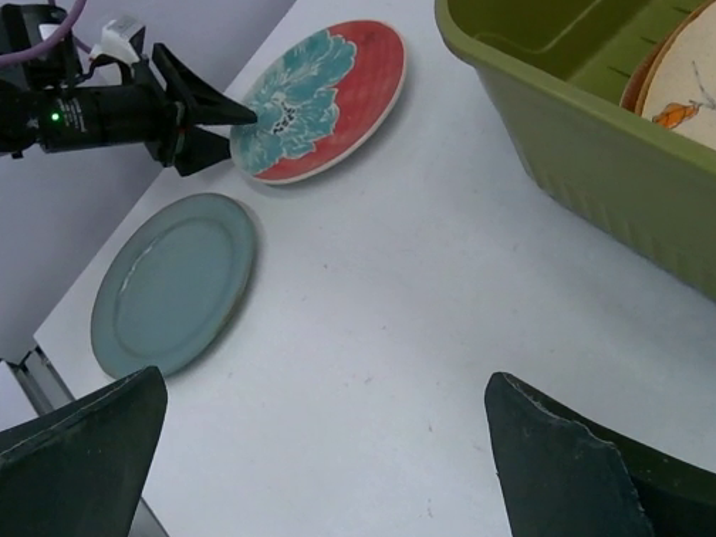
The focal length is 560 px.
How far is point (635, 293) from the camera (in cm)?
36.3
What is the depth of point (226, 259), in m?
0.57
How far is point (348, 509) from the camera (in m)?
0.40
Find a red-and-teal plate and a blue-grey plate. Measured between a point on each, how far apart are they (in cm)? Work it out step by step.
Red-and-teal plate: pixel (328, 91), depth ≈ 60.4 cm
Blue-grey plate: pixel (171, 293), depth ≈ 58.8 cm
Difference across the image ≈ 27.6 cm
Depth difference = 60.4 - 58.8 = 1.6 cm
Total distance = √(difference across the image² + depth difference²) = √(27.6² + 1.6²) = 27.6 cm
